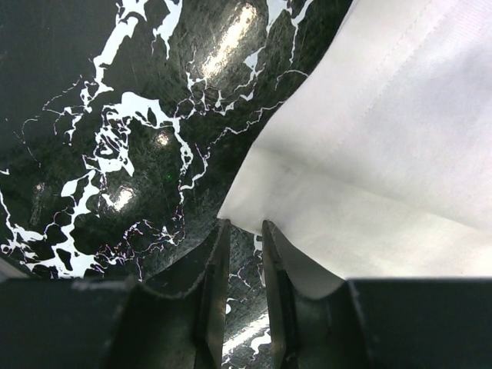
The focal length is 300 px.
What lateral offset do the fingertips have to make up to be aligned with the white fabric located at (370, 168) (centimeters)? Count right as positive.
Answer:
+5.2
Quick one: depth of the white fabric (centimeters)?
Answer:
12.5
